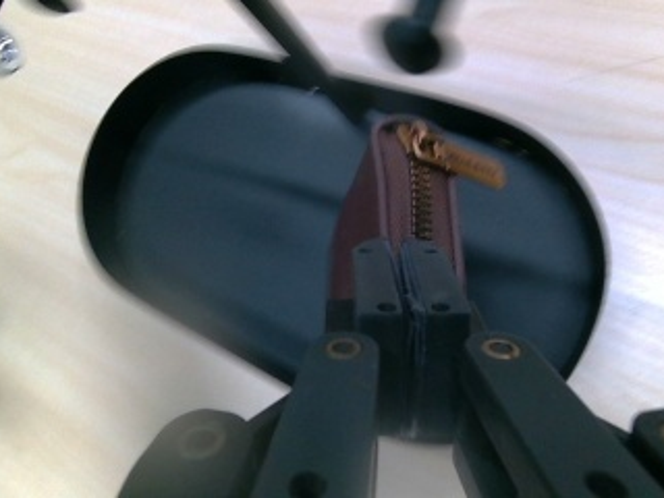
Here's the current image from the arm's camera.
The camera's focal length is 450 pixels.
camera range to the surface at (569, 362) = 19.0 centimetres
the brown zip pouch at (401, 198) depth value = 14.0 centimetres
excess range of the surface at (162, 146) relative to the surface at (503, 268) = 9.1 centimetres
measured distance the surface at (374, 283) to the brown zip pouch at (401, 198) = 5.6 centimetres
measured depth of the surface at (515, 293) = 20.6 centimetres
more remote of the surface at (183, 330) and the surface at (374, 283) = the surface at (183, 330)
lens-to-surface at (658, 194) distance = 19.4 centimetres
